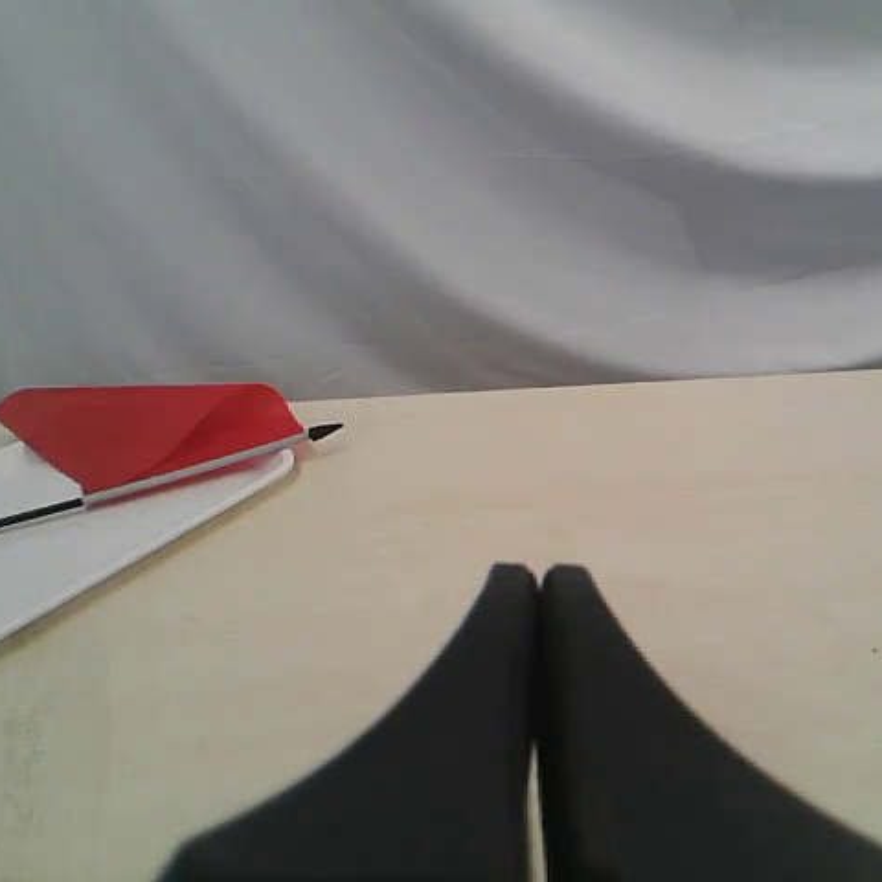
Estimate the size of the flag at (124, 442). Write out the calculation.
Physical size: about 18.1 cm
Edges: (27, 445), (302, 438)
Size in the image = sqrt((302 - 27)^2 + (445 - 438)^2) = 275 px
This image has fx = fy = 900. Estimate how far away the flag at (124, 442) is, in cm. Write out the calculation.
Distance from the camera = focal length * physical size / size in the image = 900 * 18.1 / 275 = 59.2 cm
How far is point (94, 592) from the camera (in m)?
0.48
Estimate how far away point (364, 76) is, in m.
1.04
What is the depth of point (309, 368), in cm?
119.3
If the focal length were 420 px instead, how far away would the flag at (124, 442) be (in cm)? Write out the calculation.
Distance from the camera = focal length * physical size / size in the image = 420 * 18.1 / 275 = 27.6 cm
